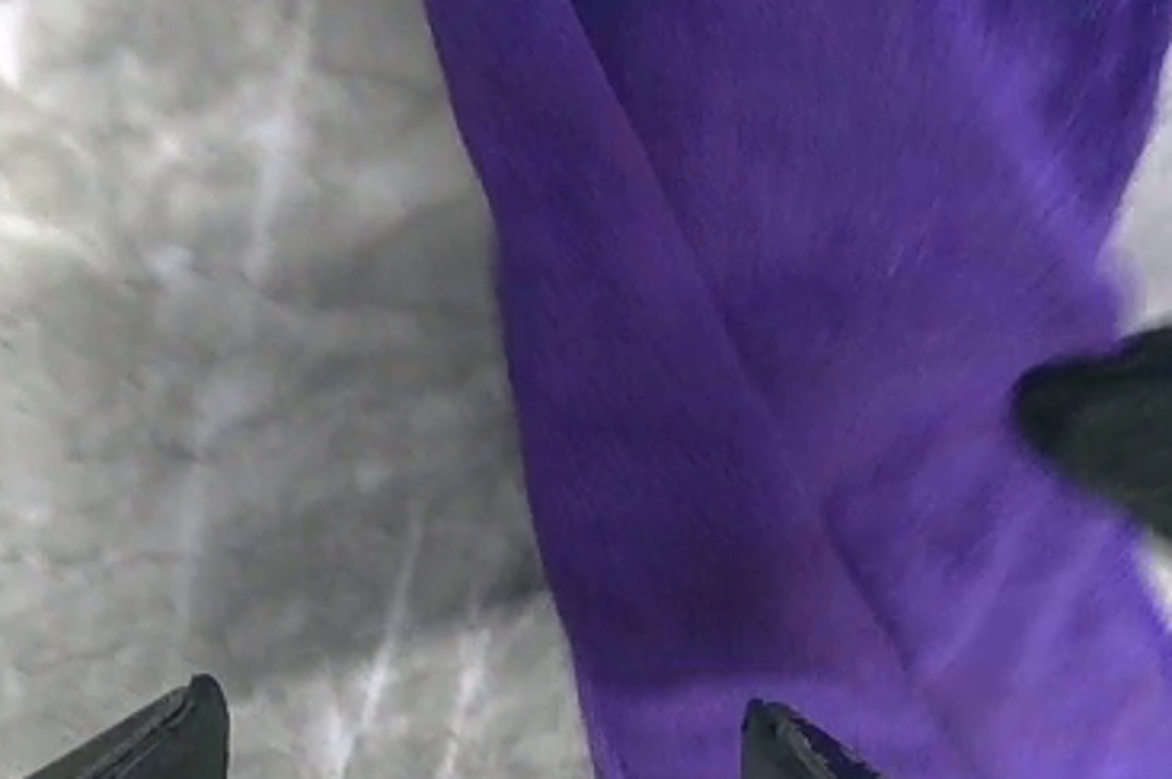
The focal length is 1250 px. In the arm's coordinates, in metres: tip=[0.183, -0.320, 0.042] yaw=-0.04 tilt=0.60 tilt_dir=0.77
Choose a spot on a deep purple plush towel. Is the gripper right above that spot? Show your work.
Deep purple plush towel: pixel (799, 62)
Going straight down, the gripper lands at: (393, 609)
Error right in the picture ≈ 0.050 m
Error up in the picture ≈ 0.071 m
Picture right, in the arm's axes = (cos(yaw), sin(yaw)) = (cos(-0.04), sin(-0.04)) = (0.999, -0.040)
Picture up, in the arm's axes = (-sin(yaw), cos(yaw)) = (0.040, 0.999)
Move = error right · picture right + error up · picture up = 0.050 · (0.999, -0.040) + 0.071 · (0.040, 0.999) = (0.053, 0.069) m
Target = tip + move = (0.183, -0.320) + (0.053, 0.069) = (0.236, -0.251) m
Length of the move = √(0.053² + 0.069²) = 0.087 m
Lined up (within 0.02 m)? 0.087 ≥ 0.02, so no
